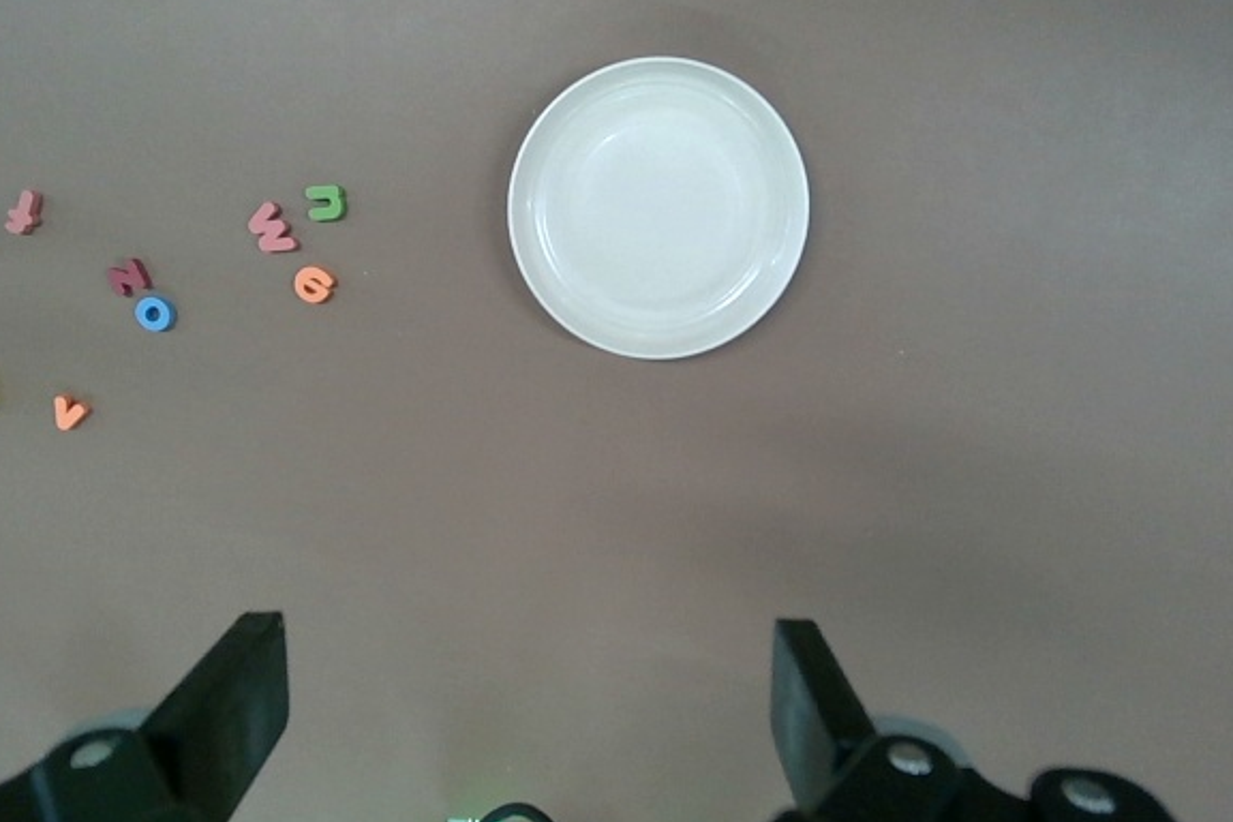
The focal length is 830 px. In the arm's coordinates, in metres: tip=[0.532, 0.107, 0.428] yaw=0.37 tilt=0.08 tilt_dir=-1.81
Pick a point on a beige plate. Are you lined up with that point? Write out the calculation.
Beige plate: at (658, 208)
Where the gripper would land: (598, 310)
Offset right in the image: about 0.040 m
Offset up in the image: about 0.070 m
Image right, in the arm's axes = (cos(yaw), sin(yaw)) = (cos(0.37), sin(0.37)) = (0.932, 0.362)
Image up, in the arm's axes = (-sin(yaw), cos(yaw)) = (-0.362, 0.932)
Move = offset right * image right + offset up * image up = 0.040 * (0.932, 0.362) + 0.070 * (-0.362, 0.932) = (0.012, 0.080) m
Goal = tip + move = (0.532, 0.107) + (0.012, 0.080) = (0.544, 0.187) m
Distance to move = sqrt(0.012^2 + 0.080^2) = 0.081 m
Lined up (within 0.02 m)? 0.081 >= 0.02, so no
